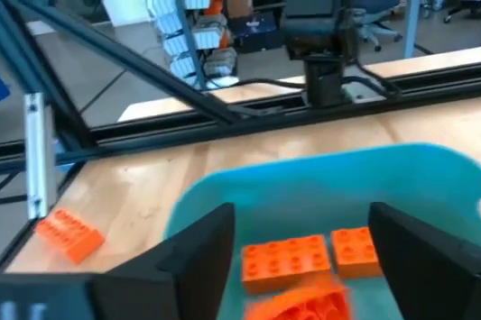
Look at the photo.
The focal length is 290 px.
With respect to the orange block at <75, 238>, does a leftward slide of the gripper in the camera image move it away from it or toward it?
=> toward it
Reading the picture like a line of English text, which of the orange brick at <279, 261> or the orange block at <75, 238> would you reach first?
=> the orange block
